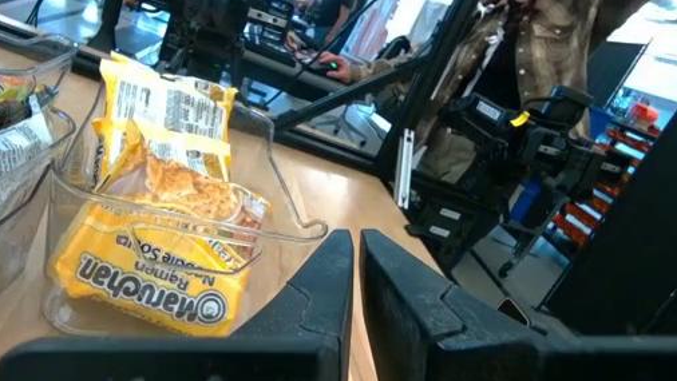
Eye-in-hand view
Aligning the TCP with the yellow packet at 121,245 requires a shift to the left.
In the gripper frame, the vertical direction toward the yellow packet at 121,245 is down.
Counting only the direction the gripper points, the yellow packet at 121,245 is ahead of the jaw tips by 14 centimetres.
